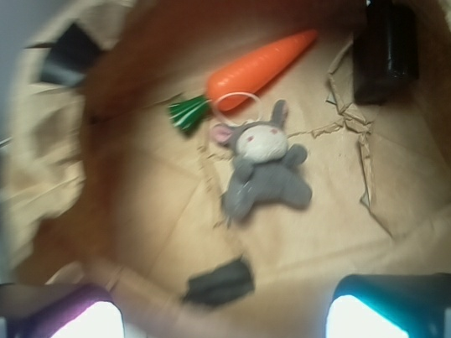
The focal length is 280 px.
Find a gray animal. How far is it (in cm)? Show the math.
Location: (264, 176)
Edge pixels: (233, 165), (306, 151)
Size in pixels = sqrt((306 - 233)**2 + (165 - 151)**2) = 74 px
Physical size ~ 5.0 cm
Distance = focal length * physical size / size in pixels = 280 * 5.0 / 74 = 18.9 cm
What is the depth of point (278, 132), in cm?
18.3
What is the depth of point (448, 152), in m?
0.175
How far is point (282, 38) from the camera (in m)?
0.210
